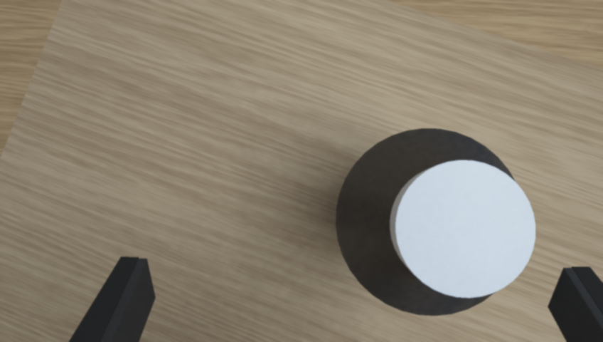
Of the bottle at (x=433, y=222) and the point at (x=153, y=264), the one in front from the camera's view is the bottle at (x=433, y=222).
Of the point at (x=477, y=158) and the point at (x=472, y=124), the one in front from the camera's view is the point at (x=477, y=158).
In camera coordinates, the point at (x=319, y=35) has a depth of 257 millimetres.
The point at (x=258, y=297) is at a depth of 250 millimetres.
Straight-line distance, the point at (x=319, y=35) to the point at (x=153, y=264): 153 millimetres.
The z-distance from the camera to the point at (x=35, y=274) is 262 millimetres.
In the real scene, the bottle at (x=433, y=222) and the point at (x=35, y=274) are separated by 241 millimetres, point to point.
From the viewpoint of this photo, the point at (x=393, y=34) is 253 millimetres away.
